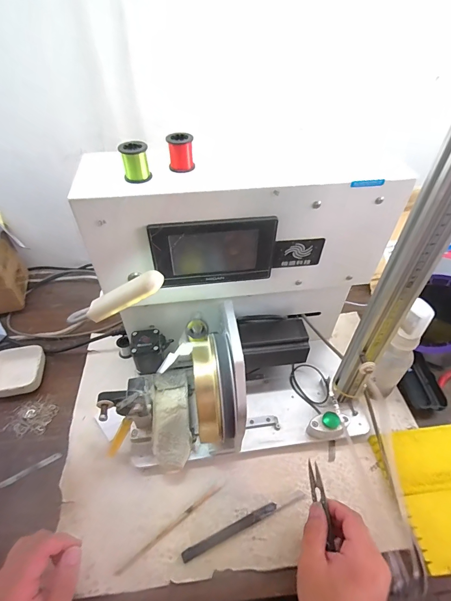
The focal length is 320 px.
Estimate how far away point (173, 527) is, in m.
0.41
